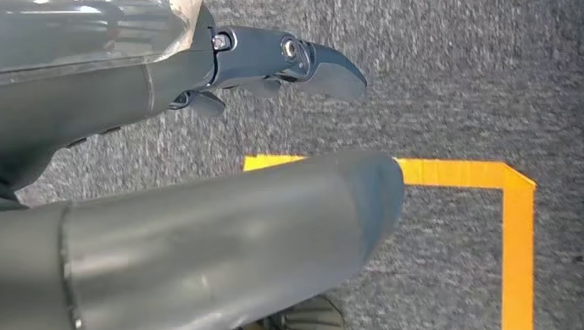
The surface at 447,284 sits 368 mm from the camera.
The distance between the lens and the surface at 92,184 is 417 mm.
The distance between the camera and the surface at 169,160 comes out to 410 mm.
The surface at 508,114 has a depth from the camera of 377 mm.
The surface at 532,321 sits 358 mm from the camera.
